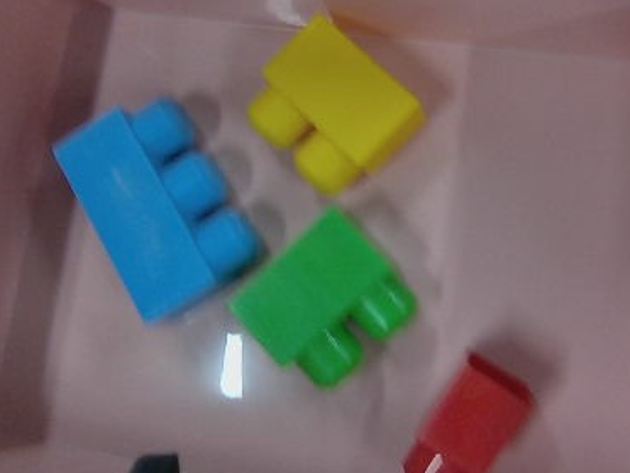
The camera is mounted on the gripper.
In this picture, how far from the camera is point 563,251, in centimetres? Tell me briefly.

33.5 cm from the camera.

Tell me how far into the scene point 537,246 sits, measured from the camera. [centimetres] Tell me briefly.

That's 33.8 cm.

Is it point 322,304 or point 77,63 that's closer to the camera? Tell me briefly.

Pretty sure it's point 322,304.

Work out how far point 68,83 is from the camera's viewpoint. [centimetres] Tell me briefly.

I'd say 40.0 cm.

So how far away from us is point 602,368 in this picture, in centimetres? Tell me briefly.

Point 602,368 sits about 33.0 cm away.

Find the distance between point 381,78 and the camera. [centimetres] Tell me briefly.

Looks like 32.6 cm.

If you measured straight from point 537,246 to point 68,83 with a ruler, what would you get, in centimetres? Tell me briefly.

About 24.3 cm apart.

